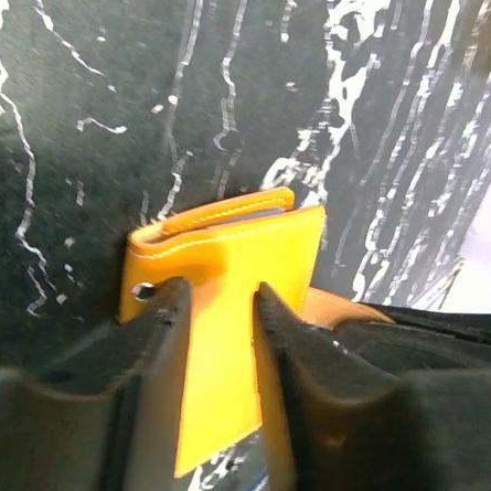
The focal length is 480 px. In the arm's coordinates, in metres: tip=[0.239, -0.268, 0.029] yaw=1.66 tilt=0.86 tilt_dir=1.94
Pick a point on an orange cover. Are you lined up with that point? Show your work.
Orange cover: pixel (228, 259)
Where the gripper would land if it went straight down: (212, 285)
Error right in the image ~ 0.008 m
Error up in the image ~ 0.006 m
Image right, in the arm's axes = (cos(yaw), sin(yaw)) = (cos(1.66), sin(1.66)) = (-0.089, 0.996)
Image up, in the arm's axes = (-sin(yaw), cos(yaw)) = (-0.996, -0.089)
Move = error right * image right + error up * image up = 0.008 * (-0.089, 0.996) + 0.006 * (-0.996, -0.089) = (-0.007, 0.007) m
Target = tip + move = (0.239, -0.268) + (-0.007, 0.007) = (0.232, -0.261) m
Distance to move = sqrt((-0.007)**2 + 0.007**2) = 0.010 m
Lined up (within 0.02 m)? 0.010 < 0.02, so yes
